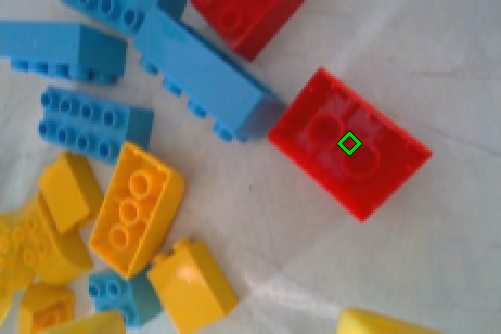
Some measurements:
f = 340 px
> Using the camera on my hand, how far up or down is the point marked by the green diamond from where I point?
Around 3.8cm up, I think.
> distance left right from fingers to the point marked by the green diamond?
Roughly 4.3cm to the right for the point marked by the green diamond.
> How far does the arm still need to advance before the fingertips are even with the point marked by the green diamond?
Roughly 4.9cm.
